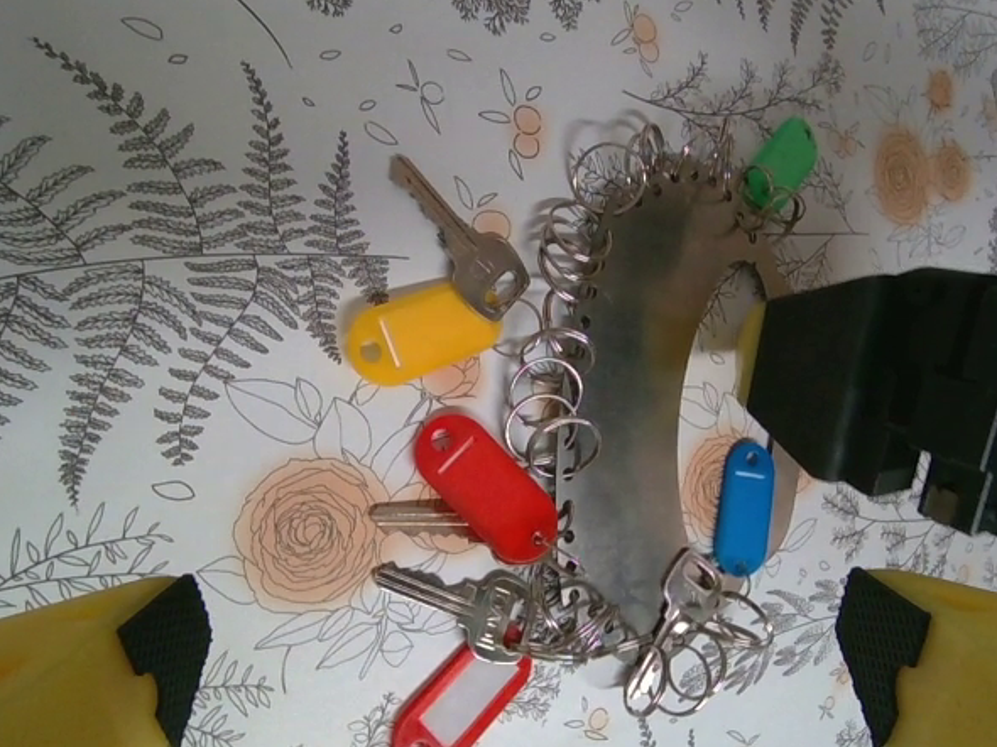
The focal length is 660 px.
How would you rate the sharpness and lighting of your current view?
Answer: The view is a little soft and grainy, but lit well enough to make things out.
How far must I translate sideways so my jaws align with the yellow tag near (406, 332)?
Answer: Left: 1.2 inches.
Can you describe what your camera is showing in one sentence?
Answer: A flat metal plate edged with many small rings holds keys and coloured plastic tags, lying on a surface patterned with ferns and flowers, with yellow and black gripper parts at the edges.
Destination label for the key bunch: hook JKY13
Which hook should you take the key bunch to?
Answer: The key bunch should go to hook JKY13.
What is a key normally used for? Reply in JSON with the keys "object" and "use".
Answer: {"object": "key", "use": "opening and closing locks"}
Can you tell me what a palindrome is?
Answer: A palindrome is a word or phrase that reads the same forwards and backwards, such as 'level'.
Which is closer to the gripper's jaws: the blue tag near (744, 506), or the solid red tag near (484, 484)?
Answer: The solid red tag.
